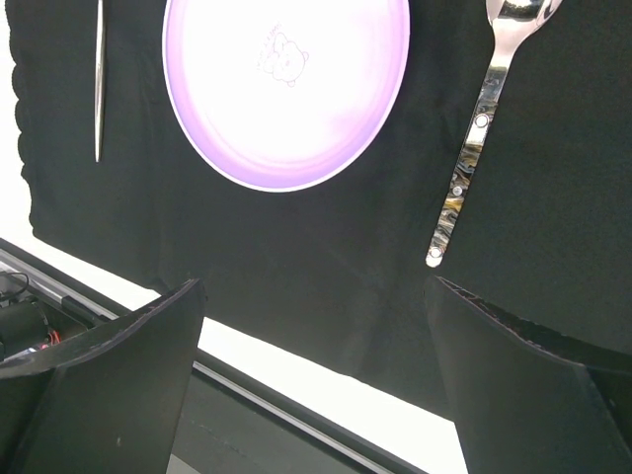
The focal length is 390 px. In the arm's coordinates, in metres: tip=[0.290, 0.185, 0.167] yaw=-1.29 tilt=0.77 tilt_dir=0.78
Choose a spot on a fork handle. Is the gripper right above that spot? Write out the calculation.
Fork handle: pixel (484, 114)
Where the gripper would land: (406, 222)
Offset right in the image ≈ 0.048 m
Offset up in the image ≈ 0.078 m
Image right, in the arm's axes = (cos(yaw), sin(yaw)) = (cos(-1.29), sin(-1.29)) = (0.277, -0.961)
Image up, in the arm's axes = (-sin(yaw), cos(yaw)) = (0.961, 0.277)
Move = offset right × image right + offset up × image up = 0.048 × (0.277, -0.961) + 0.078 × (0.961, 0.277) = (0.088, -0.025) m
Target = tip + move = (0.290, 0.185) + (0.088, -0.025) = (0.378, 0.160) m
Distance to move = √(0.088² + (-0.025)²) = 0.091 m
Lined up (within 0.02 m)? 0.091 ≥ 0.02, so no
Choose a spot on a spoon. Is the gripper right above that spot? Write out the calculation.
Spoon: pixel (514, 19)
Where the gripper would land: (406, 222)
Offset right in the image ≈ 0.061 m
Offset up in the image ≈ 0.133 m
Image right, in the arm's axes = (cos(yaw), sin(yaw)) = (cos(-1.29), sin(-1.29)) = (0.277, -0.961)
Image up, in the arm's axes = (-sin(yaw), cos(yaw)) = (0.961, 0.277)
Move = offset right × image right + offset up × image up = 0.061 × (0.277, -0.961) + 0.133 × (0.961, 0.277) = (0.145, -0.022) m
Target = tip + move = (0.290, 0.185) + (0.145, -0.022) = (0.435, 0.163) m
Distance to move = √(0.145² + (-0.022)²) = 0.147 m
Lined up (within 0.02 m)? 0.147 ≥ 0.02, so no
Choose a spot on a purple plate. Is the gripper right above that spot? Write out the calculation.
Purple plate: pixel (283, 86)
Where the gripper would land: (406, 222)
Offset right in the image ≈ -0.102 m
Offset up in the image ≈ 0.104 m
Image right, in the arm's axes = (cos(yaw), sin(yaw)) = (cos(-1.29), sin(-1.29)) = (0.277, -0.961)
Image up, in the arm's axes = (-sin(yaw), cos(yaw)) = (0.961, 0.277)
Move = offset right × image right + offset up × image up = -0.102 × (0.277, -0.961) + 0.104 × (0.961, 0.277) = (0.072, 0.127) m
Target = tip + move = (0.290, 0.185) + (0.072, 0.127) = (0.362, 0.312) m
Distance to move = √(0.072² + 0.127²) = 0.146 m
Lined up (within 0.02 m)? 0.146 ≥ 0.02, so no
